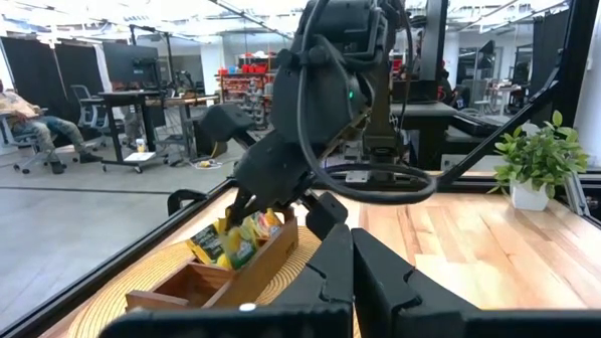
Calculate the gripper-frame translation, excluding approach, that aligns the gripper with the wooden tray at [204, 286].
Left by 5.8 inches, then down by 7.1 inches.

How much more forward travel do the fingers need to be level with the wooden tray at [204, 286]?
Approximately 8.3 inches.

